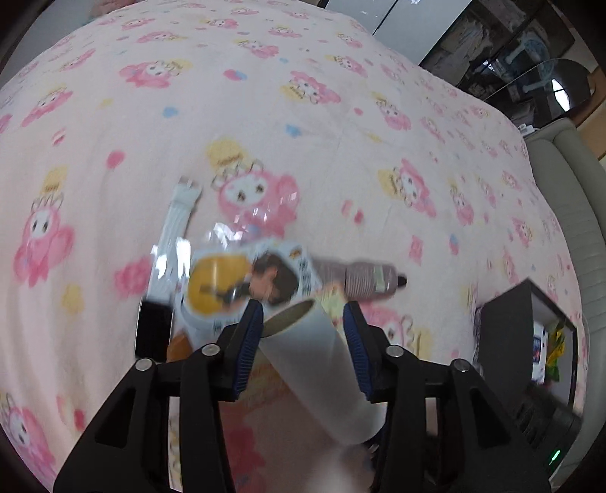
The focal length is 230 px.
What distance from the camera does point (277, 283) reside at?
0.495ft

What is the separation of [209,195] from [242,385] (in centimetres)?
13.5

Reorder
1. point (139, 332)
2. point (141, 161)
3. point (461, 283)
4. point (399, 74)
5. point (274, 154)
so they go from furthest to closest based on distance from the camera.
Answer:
point (399, 74)
point (461, 283)
point (274, 154)
point (141, 161)
point (139, 332)

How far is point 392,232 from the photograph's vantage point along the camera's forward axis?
0.224 m

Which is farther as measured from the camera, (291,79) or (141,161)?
(291,79)

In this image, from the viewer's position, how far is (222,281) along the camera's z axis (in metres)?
0.139

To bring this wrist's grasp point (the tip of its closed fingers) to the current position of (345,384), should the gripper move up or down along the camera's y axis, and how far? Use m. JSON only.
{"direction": "down", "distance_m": 0.042}

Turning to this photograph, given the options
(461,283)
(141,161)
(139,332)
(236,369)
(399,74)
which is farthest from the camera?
(399,74)

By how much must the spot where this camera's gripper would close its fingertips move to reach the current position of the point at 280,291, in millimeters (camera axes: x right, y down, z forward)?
(-14, -6, 19)

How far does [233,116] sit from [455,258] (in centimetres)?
31.2

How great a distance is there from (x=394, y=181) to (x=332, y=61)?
305 millimetres

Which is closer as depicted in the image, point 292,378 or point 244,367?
point 244,367

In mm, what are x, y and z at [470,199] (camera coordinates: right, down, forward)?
(325, -92, 352)

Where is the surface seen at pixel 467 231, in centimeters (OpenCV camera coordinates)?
(26.6, -2.5, 30.2)

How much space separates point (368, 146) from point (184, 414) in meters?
0.304

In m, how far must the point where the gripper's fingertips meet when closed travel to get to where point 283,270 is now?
0.034

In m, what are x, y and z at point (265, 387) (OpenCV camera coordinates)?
(-0.023, 0.089, 0.128)

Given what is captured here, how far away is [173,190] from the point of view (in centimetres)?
14.7

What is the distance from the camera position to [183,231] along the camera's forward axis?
0.142 m

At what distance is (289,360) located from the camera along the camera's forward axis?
0.113m

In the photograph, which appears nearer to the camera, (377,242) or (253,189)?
(253,189)

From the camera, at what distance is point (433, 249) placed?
24.1 cm

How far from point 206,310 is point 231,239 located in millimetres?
53

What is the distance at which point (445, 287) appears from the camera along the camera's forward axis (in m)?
0.227

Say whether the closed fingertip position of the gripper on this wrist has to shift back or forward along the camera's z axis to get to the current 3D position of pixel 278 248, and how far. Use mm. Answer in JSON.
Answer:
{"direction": "forward", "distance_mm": 29}

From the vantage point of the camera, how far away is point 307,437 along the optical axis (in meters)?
0.122

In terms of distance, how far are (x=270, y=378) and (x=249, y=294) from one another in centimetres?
5.7
